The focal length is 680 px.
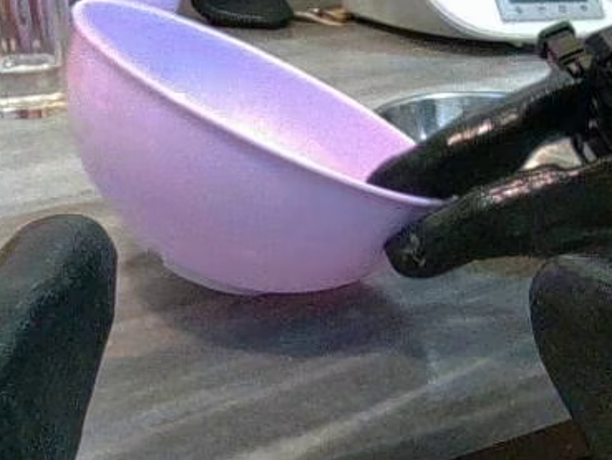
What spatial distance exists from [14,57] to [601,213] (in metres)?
0.364

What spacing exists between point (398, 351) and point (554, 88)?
0.099 metres

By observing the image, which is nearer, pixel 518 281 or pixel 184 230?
pixel 184 230

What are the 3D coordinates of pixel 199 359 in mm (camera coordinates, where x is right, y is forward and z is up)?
(-34, 212, -41)

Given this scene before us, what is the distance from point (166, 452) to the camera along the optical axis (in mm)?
178

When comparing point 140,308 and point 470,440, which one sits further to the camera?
point 140,308

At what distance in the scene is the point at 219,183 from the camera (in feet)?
0.566

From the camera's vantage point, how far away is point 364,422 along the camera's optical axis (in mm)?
191

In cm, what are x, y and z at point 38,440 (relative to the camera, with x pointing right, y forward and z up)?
(-2.9, 7.1, -2.3)

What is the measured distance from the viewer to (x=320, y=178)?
0.556ft

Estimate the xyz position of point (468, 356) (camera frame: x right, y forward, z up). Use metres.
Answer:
(0.053, 0.220, -0.041)

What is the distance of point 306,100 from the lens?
28.5 centimetres

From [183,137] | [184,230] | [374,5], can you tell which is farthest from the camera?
[374,5]

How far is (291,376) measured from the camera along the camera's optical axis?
20.7cm

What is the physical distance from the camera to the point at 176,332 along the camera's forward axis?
0.736ft

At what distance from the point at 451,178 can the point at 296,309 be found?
2.80 inches

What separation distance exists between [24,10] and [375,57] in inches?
12.78

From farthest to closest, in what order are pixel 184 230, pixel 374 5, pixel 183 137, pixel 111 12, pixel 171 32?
pixel 374 5, pixel 171 32, pixel 111 12, pixel 184 230, pixel 183 137

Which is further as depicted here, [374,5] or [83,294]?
[374,5]

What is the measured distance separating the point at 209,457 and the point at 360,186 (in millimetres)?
82

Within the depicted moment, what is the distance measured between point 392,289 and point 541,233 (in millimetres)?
70

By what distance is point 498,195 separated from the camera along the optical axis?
0.194 meters

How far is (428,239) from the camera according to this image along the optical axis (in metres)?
0.197
